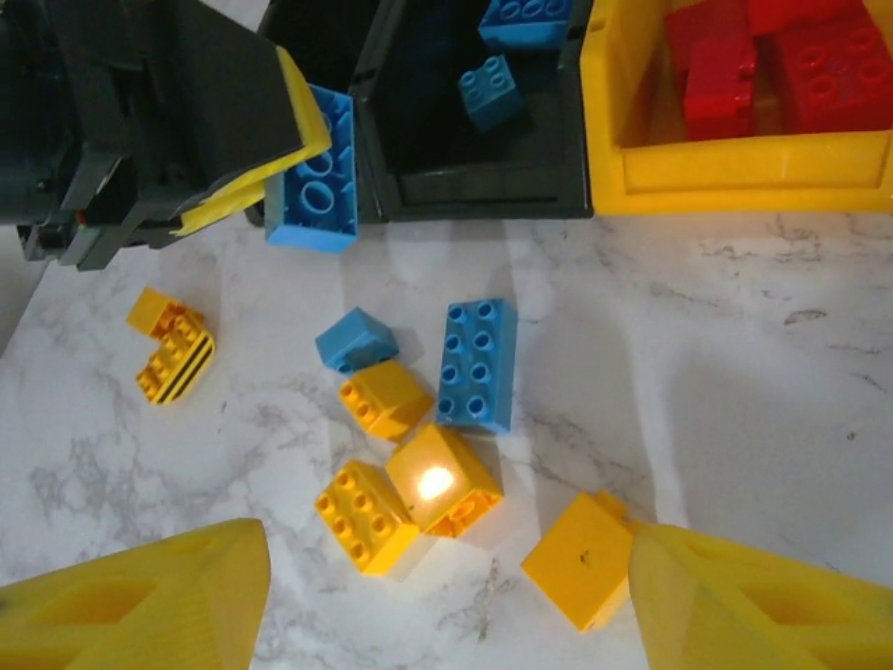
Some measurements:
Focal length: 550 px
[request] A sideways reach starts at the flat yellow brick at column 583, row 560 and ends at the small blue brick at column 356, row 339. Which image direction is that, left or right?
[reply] Left.
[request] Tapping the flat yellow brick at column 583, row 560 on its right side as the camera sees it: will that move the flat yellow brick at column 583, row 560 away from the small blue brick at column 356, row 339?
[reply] No.
